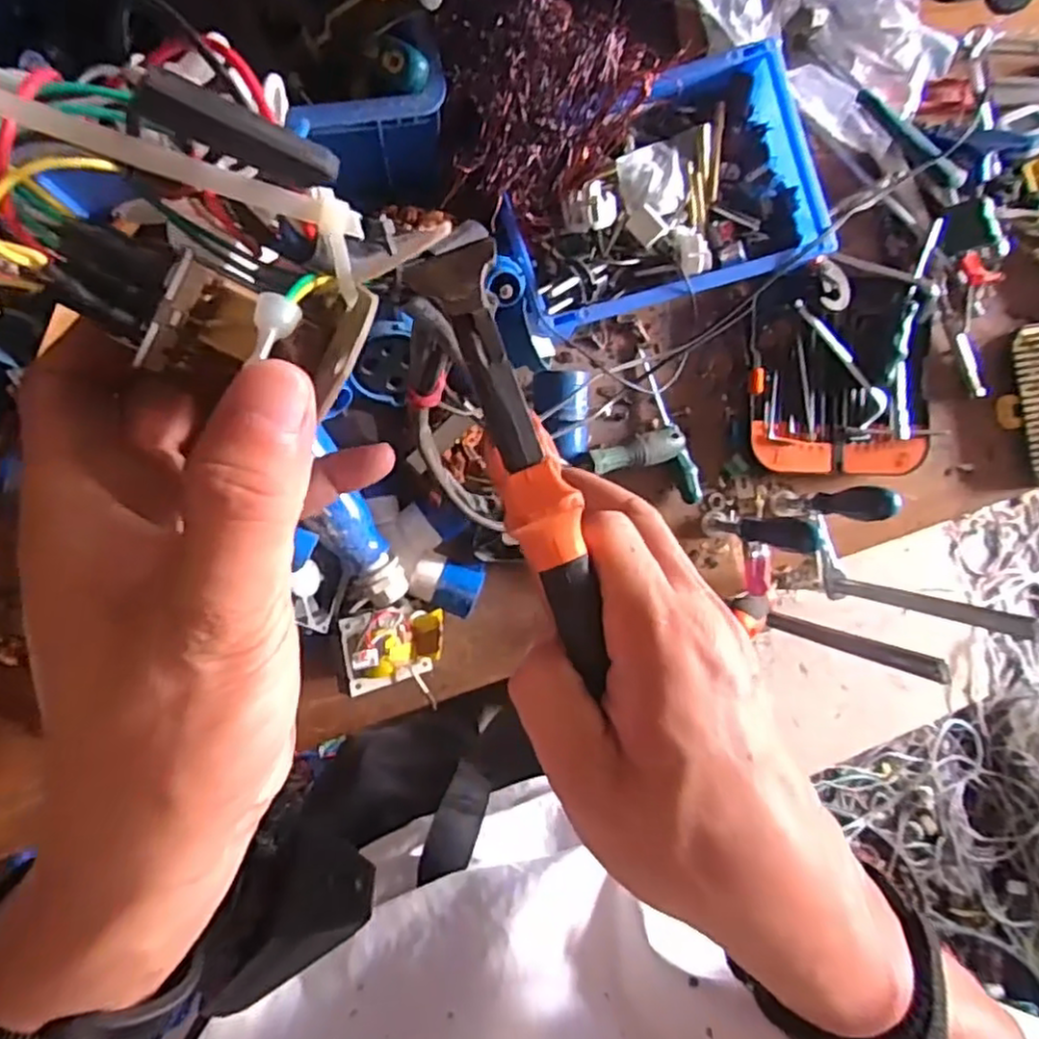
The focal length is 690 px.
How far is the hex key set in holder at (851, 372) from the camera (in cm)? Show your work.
Endpoints: (823, 266), (823, 475)
Real size ≈ 22.9 cm
Size in the image = 475 - 266 = 209 px
Distance = focal length · real size / size in the image = 690 · 22.9 / 209 = 75.6 cm
